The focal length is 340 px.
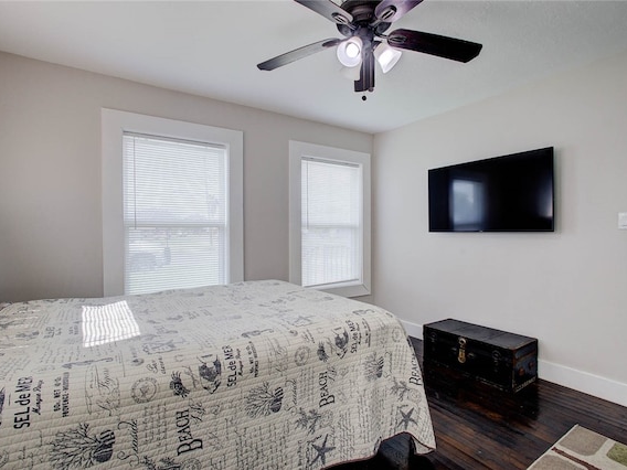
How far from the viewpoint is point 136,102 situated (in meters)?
2.66

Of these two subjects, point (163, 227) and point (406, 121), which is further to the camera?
point (406, 121)

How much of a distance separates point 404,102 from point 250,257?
2043mm

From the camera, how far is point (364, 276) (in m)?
4.07

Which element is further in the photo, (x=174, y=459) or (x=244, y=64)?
(x=244, y=64)

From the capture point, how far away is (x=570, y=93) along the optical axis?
8.13 ft

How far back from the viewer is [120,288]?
8.57 feet

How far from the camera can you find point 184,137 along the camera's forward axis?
286cm

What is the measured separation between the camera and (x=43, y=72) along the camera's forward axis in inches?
92.0

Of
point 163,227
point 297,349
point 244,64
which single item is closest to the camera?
point 297,349

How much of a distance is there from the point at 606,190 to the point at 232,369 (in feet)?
8.80

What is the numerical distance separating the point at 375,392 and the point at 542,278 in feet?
6.25

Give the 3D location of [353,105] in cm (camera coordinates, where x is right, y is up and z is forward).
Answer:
(38, 122, 315)

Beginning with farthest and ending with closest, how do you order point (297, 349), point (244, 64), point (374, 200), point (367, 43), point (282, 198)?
point (374, 200)
point (282, 198)
point (244, 64)
point (367, 43)
point (297, 349)

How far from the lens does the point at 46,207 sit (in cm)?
236

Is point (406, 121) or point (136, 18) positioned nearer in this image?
point (136, 18)

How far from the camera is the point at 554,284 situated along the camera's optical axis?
8.49 ft

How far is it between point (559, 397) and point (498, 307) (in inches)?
31.0

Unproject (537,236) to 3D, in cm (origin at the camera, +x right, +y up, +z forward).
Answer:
(180, -1, 269)

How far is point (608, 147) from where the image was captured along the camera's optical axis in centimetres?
230

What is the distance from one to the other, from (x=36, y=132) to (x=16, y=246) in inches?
31.2

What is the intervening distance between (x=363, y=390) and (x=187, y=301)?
46.2 inches

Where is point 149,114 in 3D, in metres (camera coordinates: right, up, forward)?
(-1.32, 0.98, 2.71)
